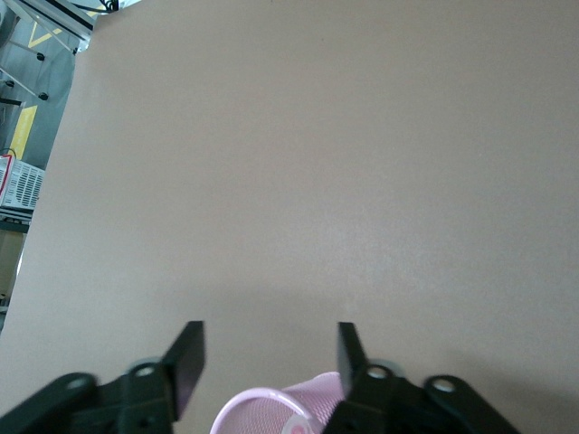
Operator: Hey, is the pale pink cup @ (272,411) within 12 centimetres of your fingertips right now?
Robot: yes
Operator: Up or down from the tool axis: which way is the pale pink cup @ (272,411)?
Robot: down
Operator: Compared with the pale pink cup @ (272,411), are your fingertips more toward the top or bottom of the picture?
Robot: top
